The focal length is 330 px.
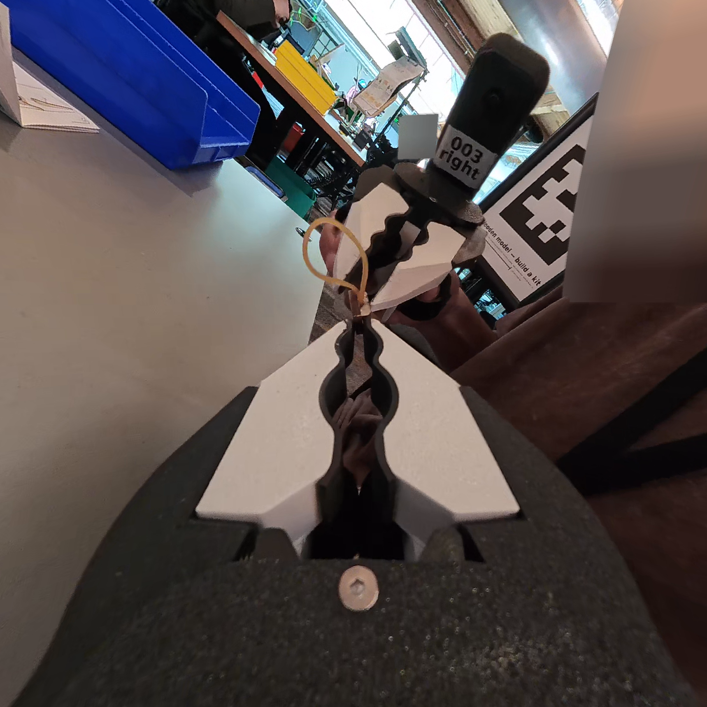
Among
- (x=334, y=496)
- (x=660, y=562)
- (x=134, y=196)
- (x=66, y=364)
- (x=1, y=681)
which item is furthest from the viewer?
(x=134, y=196)

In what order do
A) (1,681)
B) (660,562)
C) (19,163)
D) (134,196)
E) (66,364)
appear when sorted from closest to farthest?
1. (1,681)
2. (660,562)
3. (66,364)
4. (19,163)
5. (134,196)

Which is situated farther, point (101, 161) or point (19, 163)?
point (101, 161)

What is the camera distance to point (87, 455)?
168mm

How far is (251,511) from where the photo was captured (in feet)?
0.210

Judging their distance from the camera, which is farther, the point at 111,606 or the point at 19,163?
the point at 19,163

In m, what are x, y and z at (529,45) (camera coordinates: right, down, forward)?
(1.753, -3.059, 3.302)

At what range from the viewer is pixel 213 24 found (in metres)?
1.512

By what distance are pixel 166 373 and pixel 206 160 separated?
0.357m

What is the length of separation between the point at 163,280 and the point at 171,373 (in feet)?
0.328

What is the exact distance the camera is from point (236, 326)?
0.312m

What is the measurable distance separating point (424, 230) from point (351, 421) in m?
0.184

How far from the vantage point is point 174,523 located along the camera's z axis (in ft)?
0.205

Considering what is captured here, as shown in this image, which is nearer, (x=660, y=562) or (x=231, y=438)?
(x=231, y=438)

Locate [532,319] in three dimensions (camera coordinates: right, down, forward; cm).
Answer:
(14.4, -2.7, 26.3)

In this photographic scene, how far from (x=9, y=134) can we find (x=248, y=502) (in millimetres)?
389

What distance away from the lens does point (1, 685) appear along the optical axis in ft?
0.360

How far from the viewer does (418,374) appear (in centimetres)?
10.2

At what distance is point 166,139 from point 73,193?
168mm

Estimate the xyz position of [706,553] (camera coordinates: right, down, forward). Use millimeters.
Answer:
(154, 87, 138)

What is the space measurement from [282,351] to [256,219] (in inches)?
10.92

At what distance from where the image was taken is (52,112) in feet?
1.074

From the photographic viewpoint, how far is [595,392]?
0.211 metres
